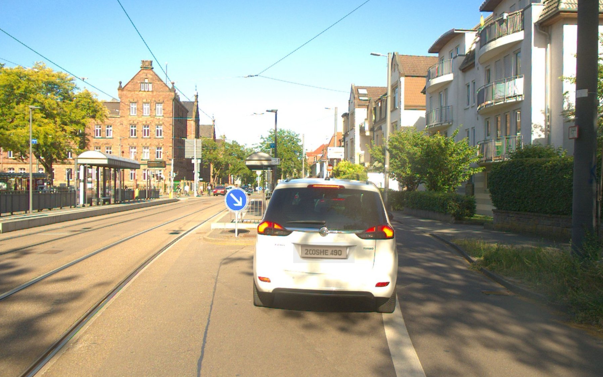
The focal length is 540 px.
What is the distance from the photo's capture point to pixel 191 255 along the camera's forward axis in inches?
480

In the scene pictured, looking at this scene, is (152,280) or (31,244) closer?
(152,280)

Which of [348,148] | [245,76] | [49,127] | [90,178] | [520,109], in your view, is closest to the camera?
[245,76]

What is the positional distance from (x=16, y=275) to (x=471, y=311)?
7434 mm

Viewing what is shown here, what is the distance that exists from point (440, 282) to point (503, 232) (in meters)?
9.34

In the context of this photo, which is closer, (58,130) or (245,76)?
(245,76)

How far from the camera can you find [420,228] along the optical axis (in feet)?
69.5

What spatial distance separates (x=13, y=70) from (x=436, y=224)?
4634 centimetres

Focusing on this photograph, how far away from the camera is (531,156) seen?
57.4 ft

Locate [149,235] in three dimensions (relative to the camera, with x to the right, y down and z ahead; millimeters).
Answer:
(-4810, 1409, 17108)

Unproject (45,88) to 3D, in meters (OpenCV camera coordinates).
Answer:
(-26.07, -9.70, 54.81)

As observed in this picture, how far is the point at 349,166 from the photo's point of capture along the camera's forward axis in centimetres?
5966

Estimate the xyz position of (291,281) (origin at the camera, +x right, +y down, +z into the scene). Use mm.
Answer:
(-117, 1019, 6216)

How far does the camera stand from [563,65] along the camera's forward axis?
936 inches

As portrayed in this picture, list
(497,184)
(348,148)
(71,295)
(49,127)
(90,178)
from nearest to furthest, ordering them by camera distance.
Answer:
1. (71,295)
2. (497,184)
3. (90,178)
4. (49,127)
5. (348,148)

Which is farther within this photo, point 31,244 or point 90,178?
point 90,178

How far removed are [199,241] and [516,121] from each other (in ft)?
60.9

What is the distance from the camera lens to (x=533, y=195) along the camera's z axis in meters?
16.4

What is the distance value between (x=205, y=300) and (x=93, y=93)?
53513 millimetres

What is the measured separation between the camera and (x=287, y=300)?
20.5 feet

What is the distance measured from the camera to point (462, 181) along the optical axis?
28.9 meters

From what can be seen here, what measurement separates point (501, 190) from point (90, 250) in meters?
13.2

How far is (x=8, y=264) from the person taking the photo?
35.0ft
